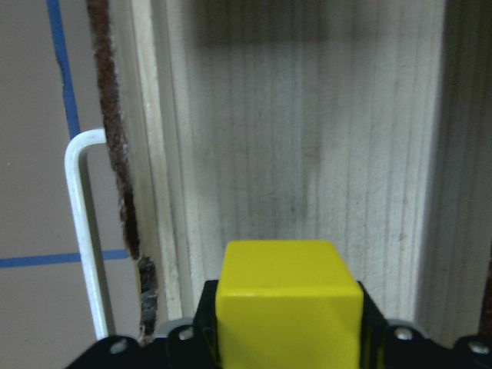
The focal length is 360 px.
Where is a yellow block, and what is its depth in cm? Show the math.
Location: (289, 297)
Opposite edges: (216, 304), (362, 304)
Apparent size = 362 - 216 = 146 px
Actual size ≈ 4.9 cm
Distance from the camera = focal length × actual size / apparent size = 360 × 4.9 / 146 = 12.1 cm
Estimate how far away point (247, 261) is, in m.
0.14
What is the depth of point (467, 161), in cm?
23.1
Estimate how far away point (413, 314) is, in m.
0.26
